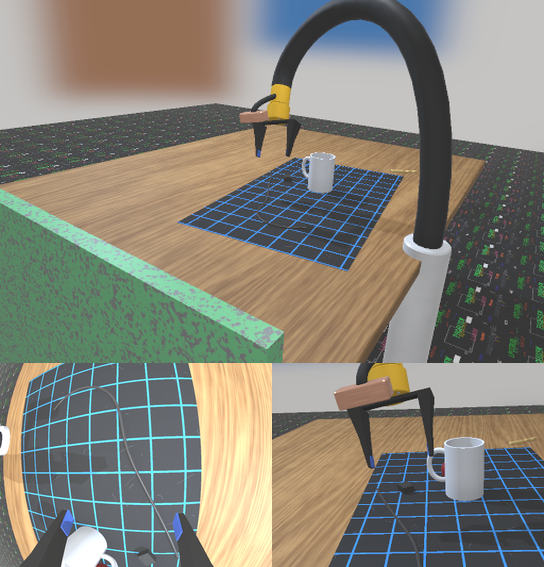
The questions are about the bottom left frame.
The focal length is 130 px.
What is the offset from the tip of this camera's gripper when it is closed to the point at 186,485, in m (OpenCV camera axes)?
(0.087, -0.012, 0.090)

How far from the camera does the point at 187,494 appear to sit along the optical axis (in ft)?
0.62

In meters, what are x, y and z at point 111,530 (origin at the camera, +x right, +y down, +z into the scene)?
(-0.044, 0.117, 0.216)

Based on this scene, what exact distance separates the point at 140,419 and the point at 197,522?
18.7 centimetres

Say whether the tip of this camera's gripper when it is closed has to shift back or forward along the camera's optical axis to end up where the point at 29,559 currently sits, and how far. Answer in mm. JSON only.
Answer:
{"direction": "back", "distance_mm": 52}

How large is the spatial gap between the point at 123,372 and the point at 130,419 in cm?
9.1

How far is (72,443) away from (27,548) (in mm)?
412

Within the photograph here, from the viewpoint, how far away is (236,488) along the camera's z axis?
175 millimetres

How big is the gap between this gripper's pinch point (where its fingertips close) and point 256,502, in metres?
0.24

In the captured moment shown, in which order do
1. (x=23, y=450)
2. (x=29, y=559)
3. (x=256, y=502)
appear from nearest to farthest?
1. (x=29, y=559)
2. (x=256, y=502)
3. (x=23, y=450)

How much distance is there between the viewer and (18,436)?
0.25m

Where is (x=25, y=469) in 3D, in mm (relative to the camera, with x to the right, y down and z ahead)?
(-267, 12, 249)

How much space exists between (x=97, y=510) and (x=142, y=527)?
0.273ft

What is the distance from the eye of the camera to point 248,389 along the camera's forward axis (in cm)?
15.6

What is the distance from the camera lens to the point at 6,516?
1.24 metres

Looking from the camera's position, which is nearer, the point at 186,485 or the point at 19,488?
the point at 186,485

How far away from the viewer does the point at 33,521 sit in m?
0.26

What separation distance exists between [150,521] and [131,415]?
169 millimetres

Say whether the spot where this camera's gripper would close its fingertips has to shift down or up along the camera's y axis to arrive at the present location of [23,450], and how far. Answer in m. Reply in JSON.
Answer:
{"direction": "up", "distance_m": 0.077}

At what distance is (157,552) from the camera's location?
0.670 ft

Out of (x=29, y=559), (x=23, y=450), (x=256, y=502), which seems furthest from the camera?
(x=23, y=450)

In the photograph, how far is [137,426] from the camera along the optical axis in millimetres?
197

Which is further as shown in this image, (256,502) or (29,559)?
(256,502)

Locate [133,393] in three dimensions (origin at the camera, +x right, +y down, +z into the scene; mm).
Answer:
(-4, -113, 194)

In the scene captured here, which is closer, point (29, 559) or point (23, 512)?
point (29, 559)

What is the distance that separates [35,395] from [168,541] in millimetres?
427

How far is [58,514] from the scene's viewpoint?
0.24 meters
